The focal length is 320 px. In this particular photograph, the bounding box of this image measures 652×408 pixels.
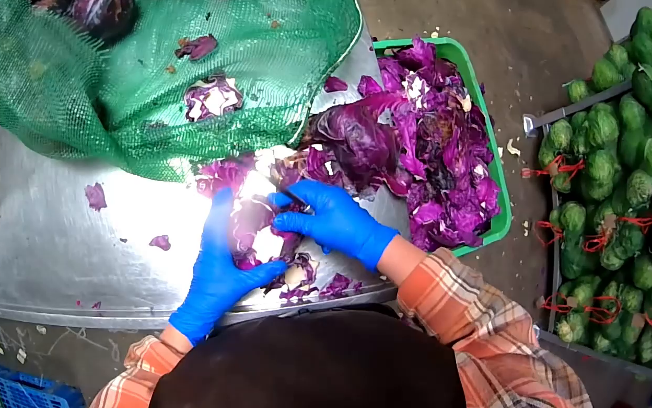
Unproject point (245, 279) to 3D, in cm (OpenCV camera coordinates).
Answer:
(-9.0, 8.7, 35.1)

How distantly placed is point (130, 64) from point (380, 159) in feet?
1.477

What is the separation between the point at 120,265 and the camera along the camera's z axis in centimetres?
44.0

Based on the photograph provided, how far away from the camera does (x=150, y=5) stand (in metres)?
0.460

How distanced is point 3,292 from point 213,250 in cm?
47.9

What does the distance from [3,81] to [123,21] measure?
9.39 inches

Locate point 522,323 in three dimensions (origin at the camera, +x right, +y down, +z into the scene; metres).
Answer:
(0.213, 0.127, 0.279)

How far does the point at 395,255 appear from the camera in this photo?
0.346 m

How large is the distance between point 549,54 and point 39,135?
2419mm

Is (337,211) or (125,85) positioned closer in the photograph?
(337,211)

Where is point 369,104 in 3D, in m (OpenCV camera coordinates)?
(0.077, -0.163, 0.516)

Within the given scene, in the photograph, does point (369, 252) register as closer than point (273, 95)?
Yes

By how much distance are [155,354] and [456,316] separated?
0.327 meters

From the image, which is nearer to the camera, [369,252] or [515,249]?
[369,252]

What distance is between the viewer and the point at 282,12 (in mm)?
500

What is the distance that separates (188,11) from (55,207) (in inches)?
17.21

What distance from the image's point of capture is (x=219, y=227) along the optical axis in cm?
37.4

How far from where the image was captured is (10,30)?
0.245 metres

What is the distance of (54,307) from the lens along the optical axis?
1.299 feet

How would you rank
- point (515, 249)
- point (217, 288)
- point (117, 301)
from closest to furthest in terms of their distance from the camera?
point (217, 288)
point (117, 301)
point (515, 249)

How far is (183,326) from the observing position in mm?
322

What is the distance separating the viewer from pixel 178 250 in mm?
466

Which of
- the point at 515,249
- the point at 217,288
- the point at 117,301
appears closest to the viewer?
the point at 217,288
